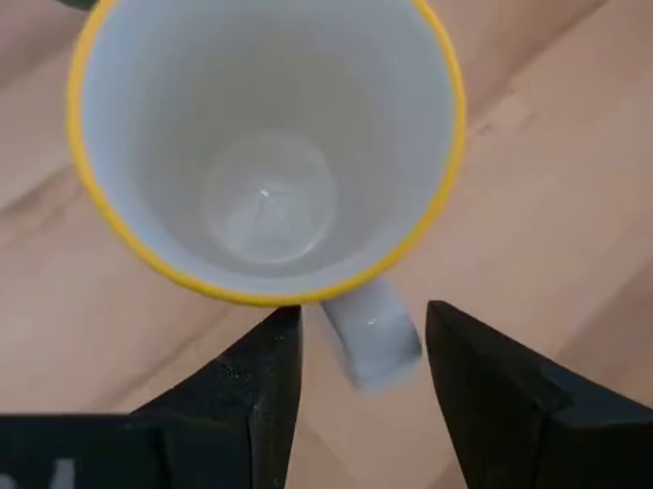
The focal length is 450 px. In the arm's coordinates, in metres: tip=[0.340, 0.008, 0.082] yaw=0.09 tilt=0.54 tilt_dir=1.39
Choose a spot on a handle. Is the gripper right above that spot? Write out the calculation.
Handle: at (378, 351)
Spot straight below the gripper: (371, 315)
Gap right in the picture ≈ 0.000 m
Gap up in the picture ≈ -0.008 m
Picture right, in the arm's axes = (cos(yaw), sin(yaw)) = (cos(0.09), sin(0.09)) = (0.996, 0.090)
Picture up, in the arm's axes = (-sin(yaw), cos(yaw)) = (-0.090, 0.996)
Move = gap right × picture right + gap up × picture up = 0.000 × (0.996, 0.090) + (-0.008) × (-0.090, 0.996) = (0.001, -0.008) m
Goal = tip + move = (0.340, 0.008) + (0.001, -0.008) = (0.341, 0.000) m
Length of the move = √(0.001² + (-0.008)²) = 0.008 m
Lined up (within 0.02 m)? 0.008 < 0.02, so yes
